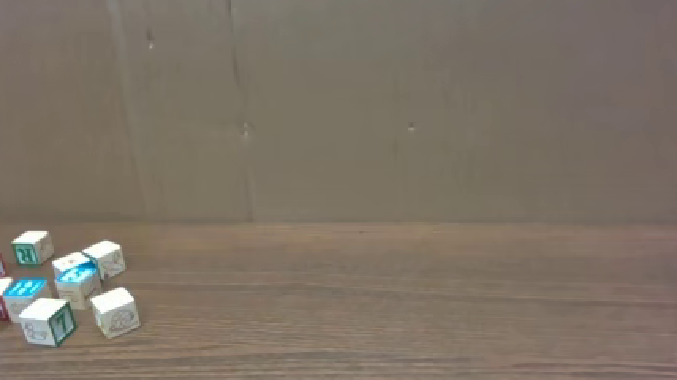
Q1. I need the width of the white cube located at 114,306.
[a] 5.0cm
[b] 3.4cm
A1. b

Q2. How far is the pale cube located at 48,323 from the white cube located at 114,306?
[a] 5.7cm
[b] 10.9cm
A2. a

